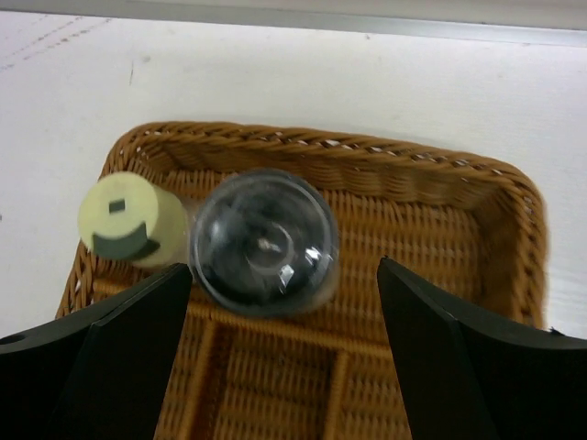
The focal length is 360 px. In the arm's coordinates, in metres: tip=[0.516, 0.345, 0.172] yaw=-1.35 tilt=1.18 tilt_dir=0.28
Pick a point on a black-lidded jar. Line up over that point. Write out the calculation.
Black-lidded jar: at (264, 240)
Spot straight below the gripper: (283, 269)
Offset right in the picture ~ -0.007 m
Offset up in the picture ~ 0.011 m
Picture right, in the arm's axes = (cos(yaw), sin(yaw)) = (cos(-1.35), sin(-1.35)) = (0.219, -0.976)
Picture up, in the arm's axes = (-sin(yaw), cos(yaw)) = (0.976, 0.219)
Move = offset right * picture right + offset up * picture up = -0.007 * (0.219, -0.976) + 0.011 * (0.976, 0.219) = (0.009, 0.009) m
Goal = tip + move = (0.516, 0.345) + (0.009, 0.009) = (0.525, 0.354) m
Length of the move = sqrt(0.009**2 + 0.009**2) = 0.013 m
Lined up to begin with (within 0.02 m)? 0.013 < 0.02, so yes
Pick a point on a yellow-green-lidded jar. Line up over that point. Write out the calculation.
Yellow-green-lidded jar: at (133, 221)
Spot straight below the gripper: (283, 269)
Offset right in the picture ~ -0.082 m
Offset up in the picture ~ 0.031 m
Picture right, in the arm's axes = (cos(yaw), sin(yaw)) = (cos(-1.35), sin(-1.35)) = (0.219, -0.976)
Picture up, in the arm's axes = (-sin(yaw), cos(yaw)) = (0.976, 0.219)
Move = offset right * picture right + offset up * picture up = -0.082 * (0.219, -0.976) + 0.031 * (0.976, 0.219) = (0.012, 0.087) m
Goal = tip + move = (0.516, 0.345) + (0.012, 0.087) = (0.528, 0.432) m
Length of the move = sqrt(0.012**2 + 0.087**2) = 0.088 m
Lined up to begin with (within 0.02 m)? 0.088 >= 0.02, so no
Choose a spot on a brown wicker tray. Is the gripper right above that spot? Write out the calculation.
Brown wicker tray: at (477, 183)
Spot straight below the gripper: (283, 269)
Offset right in the picture ~ 0.110 m
Offset up in the picture ~ 0.065 m
Picture right, in the arm's axes = (cos(yaw), sin(yaw)) = (cos(-1.35), sin(-1.35)) = (0.219, -0.976)
Picture up, in the arm's axes = (-sin(yaw), cos(yaw)) = (0.976, 0.219)
Move = offset right * picture right + offset up * picture up = 0.110 * (0.219, -0.976) + 0.065 * (0.976, 0.219) = (0.088, -0.093) m
Goal = tip + move = (0.516, 0.345) + (0.088, -0.093) = (0.604, 0.252) m
Length of the move = sqrt(0.088**2 + (-0.093)**2) = 0.128 m
Lined up (within 0.02 m)? 0.128 >= 0.02, so no
